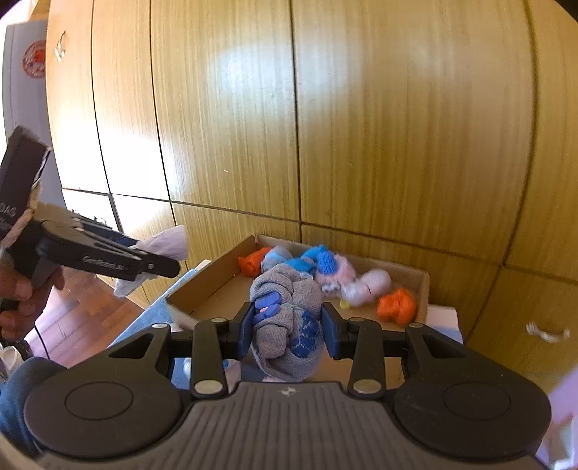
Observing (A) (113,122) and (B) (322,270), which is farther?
(A) (113,122)

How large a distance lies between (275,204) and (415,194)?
8.07 inches

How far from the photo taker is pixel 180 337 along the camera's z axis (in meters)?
0.081

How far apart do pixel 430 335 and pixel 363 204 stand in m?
0.280

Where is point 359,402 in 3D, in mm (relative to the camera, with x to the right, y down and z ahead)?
(15, 35, 52)

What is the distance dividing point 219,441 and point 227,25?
44.4cm

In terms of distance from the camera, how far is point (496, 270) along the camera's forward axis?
0.288m

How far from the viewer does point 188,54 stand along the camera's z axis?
13.08 inches

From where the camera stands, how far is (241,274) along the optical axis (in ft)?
1.288

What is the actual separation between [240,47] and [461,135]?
0.312 m

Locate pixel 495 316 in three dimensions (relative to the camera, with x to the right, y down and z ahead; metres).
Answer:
(0.306, 0.103, 0.313)

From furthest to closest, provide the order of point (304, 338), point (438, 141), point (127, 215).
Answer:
point (127, 215), point (438, 141), point (304, 338)

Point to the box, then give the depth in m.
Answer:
[208, 289], 0.333 m

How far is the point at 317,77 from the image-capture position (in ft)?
0.921

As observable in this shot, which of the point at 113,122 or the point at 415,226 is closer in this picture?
the point at 415,226

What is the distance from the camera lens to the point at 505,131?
0.692 ft

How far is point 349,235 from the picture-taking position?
37.1 centimetres

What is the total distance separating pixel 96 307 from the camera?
106.0cm
